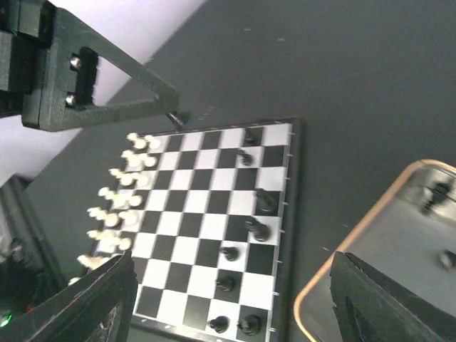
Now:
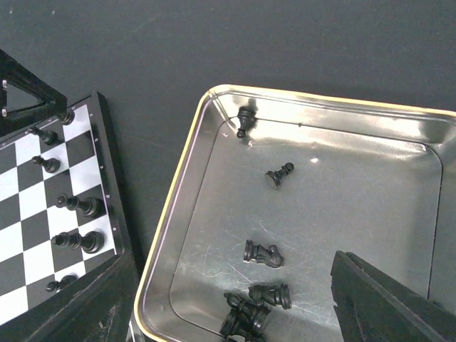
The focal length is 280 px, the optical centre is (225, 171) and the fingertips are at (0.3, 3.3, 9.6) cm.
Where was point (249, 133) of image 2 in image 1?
[434, 207]
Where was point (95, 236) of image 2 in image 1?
[265, 229]
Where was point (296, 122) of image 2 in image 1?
out of view
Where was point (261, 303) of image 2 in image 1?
out of view
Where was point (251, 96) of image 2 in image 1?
[454, 177]
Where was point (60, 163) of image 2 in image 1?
[254, 161]
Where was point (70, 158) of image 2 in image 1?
[264, 160]
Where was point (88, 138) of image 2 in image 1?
[282, 151]
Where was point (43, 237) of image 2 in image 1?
[222, 210]
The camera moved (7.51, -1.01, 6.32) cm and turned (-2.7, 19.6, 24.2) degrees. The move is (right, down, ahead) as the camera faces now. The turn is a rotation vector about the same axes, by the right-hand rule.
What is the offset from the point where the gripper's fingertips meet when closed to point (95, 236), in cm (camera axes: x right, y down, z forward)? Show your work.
Same point in image 1: (265, 229)
Lens distortion: small
Corrected for the turn = (265, 229) rotated by (2.7, -19.6, -24.2) degrees = (189, 214)
Shift in x = 189 - 95 = 94 px
Pixels from centre = 189 - 225 = -36 px
Depth = (focal length * move right - pixels from centre * move ahead) / shift = (280 * 7.51 - (-36) * 6.32) / 94 = (2102.8 - (-227.52)) / 94 = 2330.32 / 94 = 24.8 cm
Right of the camera = (x - centre x) * depth / focal length = (95 - 225) * 24.8 / 280 = -11.5 cm
Down from the camera = (y - centre y) * depth / focal length = (236 - 171) * 24.8 / 280 = 5.8 cm
From the fingertips = (right, down, depth) - fingertips = (-11.5, 5.8, 24.8) - (0.3, 3.3, 9.6) = (-11.8, 2.5, 15.2) cm
Between the fingers? no
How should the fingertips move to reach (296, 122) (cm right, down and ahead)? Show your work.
Same point in image 1: out of view, so can't triangulate
Depth by eye ~ 23.9 cm
Right of the camera = (x - centre x) * depth / focal length = (296 - 225) * 23.9 / 280 = 6.1 cm
Down from the camera = (y - centre y) * depth / focal length = (122 - 171) * 23.9 / 280 = -4.2 cm
From the fingertips = (right, down, depth) - fingertips = (6.1, -4.2, 23.9) - (0.3, 3.3, 9.6) = (5.8, -7.5, 14.3) cm
Between the fingers? no
